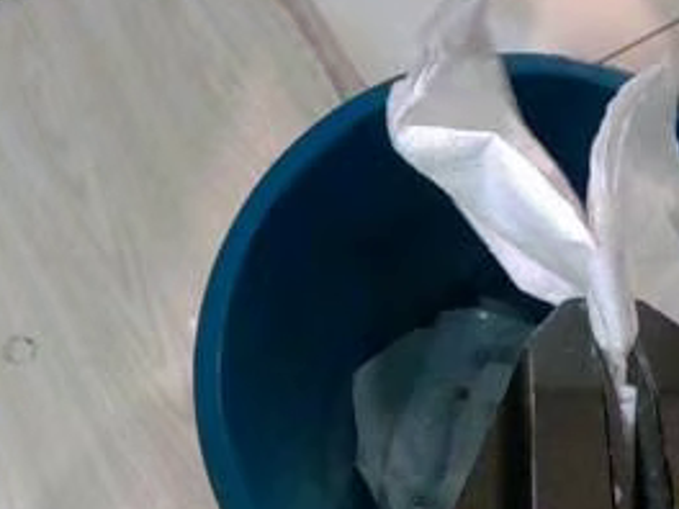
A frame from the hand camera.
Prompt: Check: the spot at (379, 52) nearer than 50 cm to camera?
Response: no

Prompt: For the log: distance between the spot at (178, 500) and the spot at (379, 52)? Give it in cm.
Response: about 37.6 cm

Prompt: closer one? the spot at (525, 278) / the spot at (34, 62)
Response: the spot at (525, 278)

